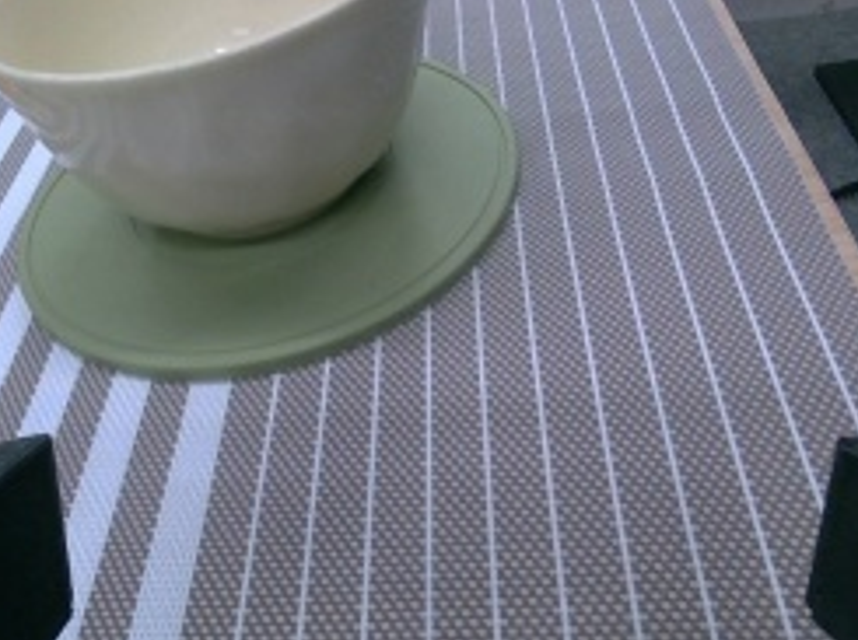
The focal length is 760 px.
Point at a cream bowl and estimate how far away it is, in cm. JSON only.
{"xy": [211, 103], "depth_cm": 16.3}
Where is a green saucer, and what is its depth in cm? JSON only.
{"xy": [169, 302], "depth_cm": 21.2}
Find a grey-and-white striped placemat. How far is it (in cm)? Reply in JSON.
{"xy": [443, 543], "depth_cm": 15.7}
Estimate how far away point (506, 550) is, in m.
0.15
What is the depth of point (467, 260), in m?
0.20
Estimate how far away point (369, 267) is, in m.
0.21
